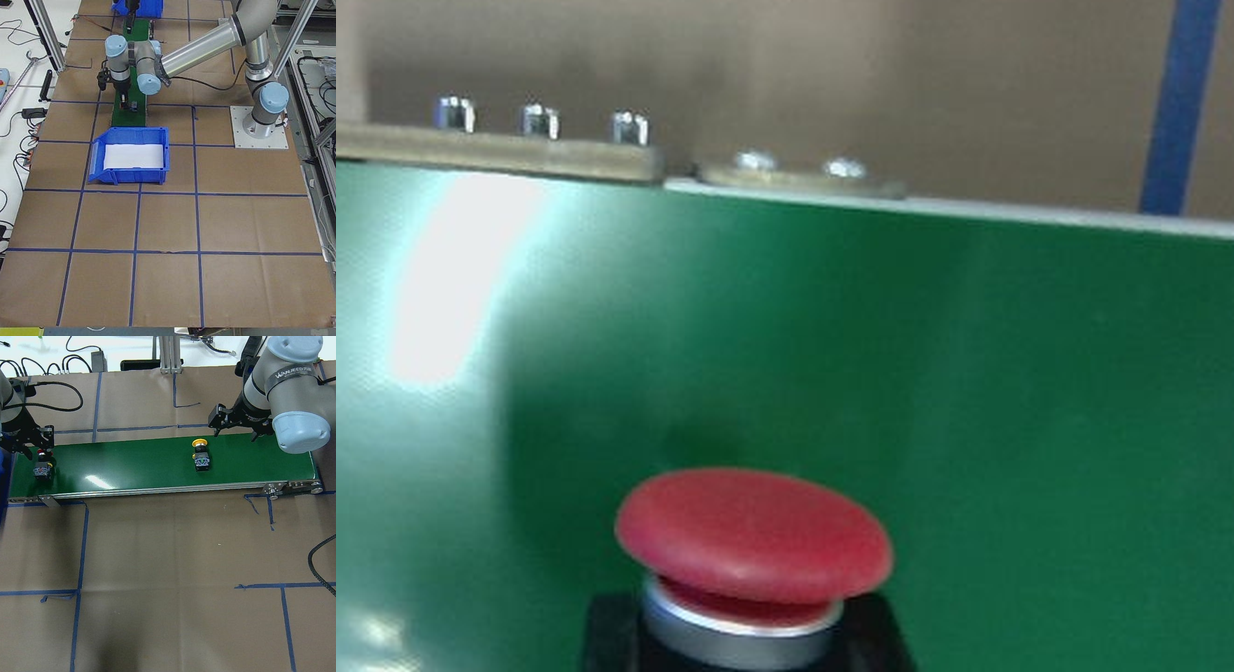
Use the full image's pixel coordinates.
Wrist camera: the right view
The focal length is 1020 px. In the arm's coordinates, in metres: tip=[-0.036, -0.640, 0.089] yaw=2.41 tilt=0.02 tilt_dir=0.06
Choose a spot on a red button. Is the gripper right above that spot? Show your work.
Red button: at (750, 540)
Spot straight below the gripper: (750, 653)
Offset right in the picture ≈ -0.001 m
Offset up in the picture ≈ 0.022 m
Picture right, in the arm's axes = (cos(yaw), sin(yaw)) = (cos(2.41), sin(2.41)) = (-0.744, 0.668)
Picture up, in the arm's axes = (-sin(yaw), cos(yaw)) = (-0.668, -0.744)
Move = offset right * picture right + offset up * picture up = -0.001 * (-0.744, 0.668) + 0.022 * (-0.668, -0.744) = (-0.014, -0.017) m
New position = tip + move = (-0.036, -0.640) + (-0.014, -0.017) = (-0.050, -0.657) m
Distance to move = sqrt((-0.014)^2 + (-0.017)^2) = 0.022 m
Lined up (within 0.02 m)? 0.022 >= 0.02, so no
